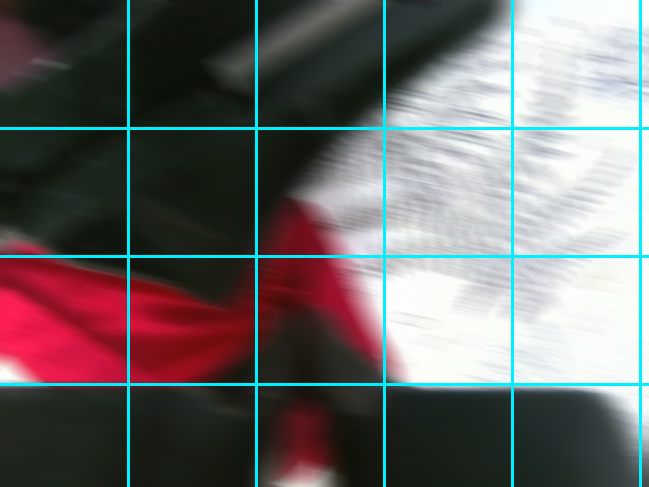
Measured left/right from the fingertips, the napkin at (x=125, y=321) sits 7.0 centimetres to the left.
